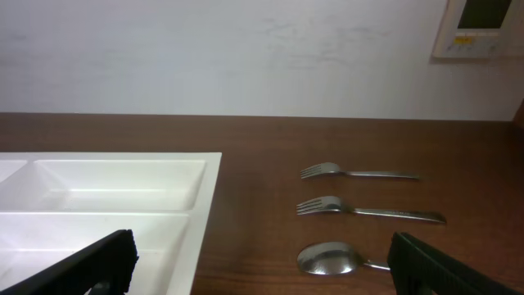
> How much should the claw move across and up or down to aim at the spoon located at (326, 258), in inches?
2.8 to the right, then 6.2 down
> How far forward is the spoon located at (326, 258), measured from the fingertips along where the gripper points, in inches? Leave out the unit.
5.4
